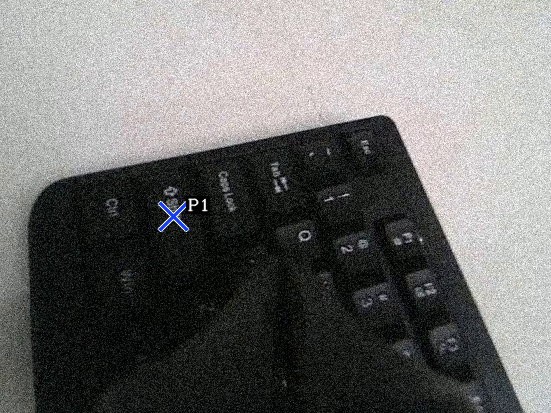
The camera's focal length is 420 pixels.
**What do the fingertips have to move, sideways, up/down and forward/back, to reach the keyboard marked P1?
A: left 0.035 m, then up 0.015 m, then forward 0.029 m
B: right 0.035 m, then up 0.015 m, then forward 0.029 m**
A: left 0.035 m, then up 0.015 m, then forward 0.029 m

